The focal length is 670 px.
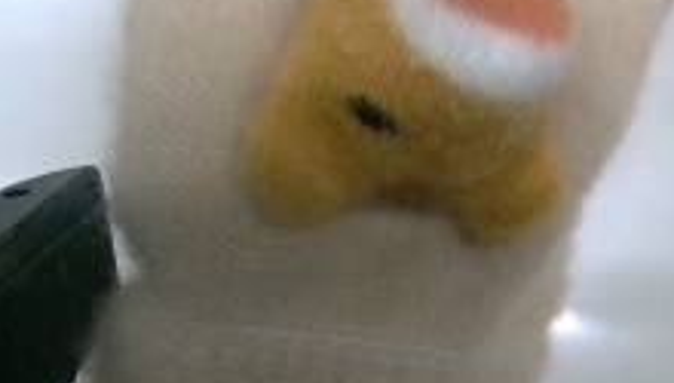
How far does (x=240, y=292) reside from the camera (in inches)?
3.30

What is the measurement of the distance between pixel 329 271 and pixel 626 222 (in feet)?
0.290

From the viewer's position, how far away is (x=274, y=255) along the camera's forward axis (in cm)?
8.3

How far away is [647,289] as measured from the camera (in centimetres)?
14.4

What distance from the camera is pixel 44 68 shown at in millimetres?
129

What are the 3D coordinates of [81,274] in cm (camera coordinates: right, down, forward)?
(-3.0, 1.0, 8.0)

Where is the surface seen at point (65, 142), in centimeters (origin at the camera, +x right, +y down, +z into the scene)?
(-5.1, -0.9, 13.0)

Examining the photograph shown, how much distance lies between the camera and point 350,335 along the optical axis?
3.23 inches

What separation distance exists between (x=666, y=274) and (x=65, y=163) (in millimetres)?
129

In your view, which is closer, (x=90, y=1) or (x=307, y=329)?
(x=307, y=329)

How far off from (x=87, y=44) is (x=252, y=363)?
3.02 inches

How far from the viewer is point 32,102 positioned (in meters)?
0.129

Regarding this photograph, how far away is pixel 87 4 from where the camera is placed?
0.421ft

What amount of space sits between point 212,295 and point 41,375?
2.1 centimetres

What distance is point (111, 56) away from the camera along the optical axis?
5.10 inches
